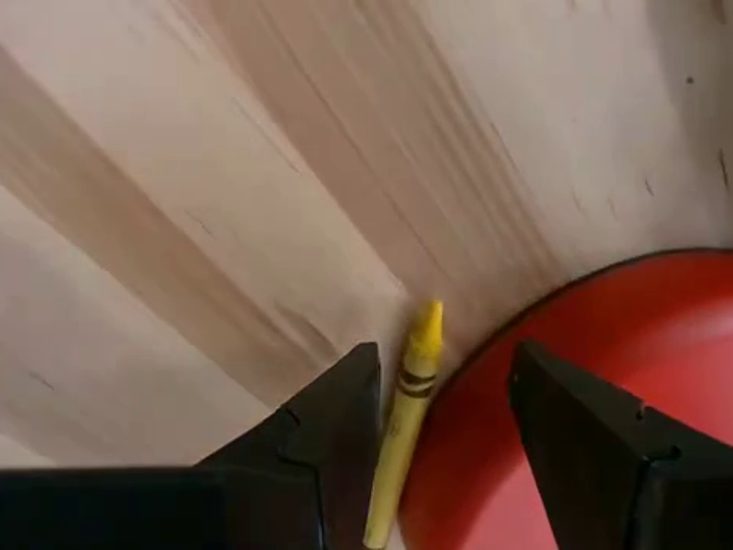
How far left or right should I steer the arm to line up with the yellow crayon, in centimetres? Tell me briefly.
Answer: Should be 0.7cm left.
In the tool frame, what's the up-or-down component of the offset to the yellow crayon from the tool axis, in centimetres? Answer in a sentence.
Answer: Moving 0.8cm down aligns it.
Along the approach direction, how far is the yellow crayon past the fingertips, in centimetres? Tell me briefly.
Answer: Approx. 1.3cm.
